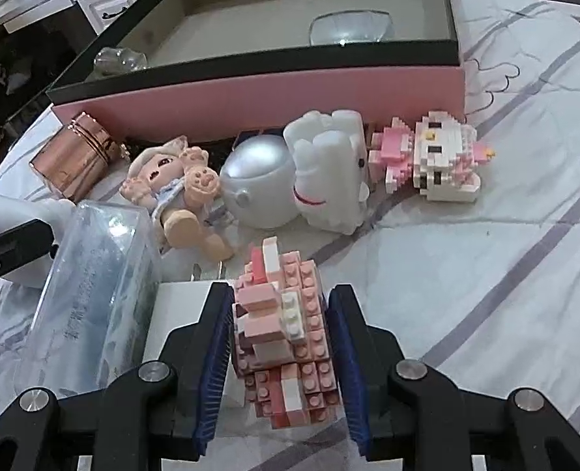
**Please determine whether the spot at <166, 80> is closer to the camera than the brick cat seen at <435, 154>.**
no

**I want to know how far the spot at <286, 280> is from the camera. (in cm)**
12.3 centimeters or so.

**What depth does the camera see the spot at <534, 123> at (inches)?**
Around 7.3 inches.

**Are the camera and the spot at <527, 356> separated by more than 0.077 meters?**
yes

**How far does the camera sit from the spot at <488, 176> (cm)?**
Approximately 17.6 centimeters.

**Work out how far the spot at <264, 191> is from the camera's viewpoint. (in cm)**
I'd say 16.8 centimeters.

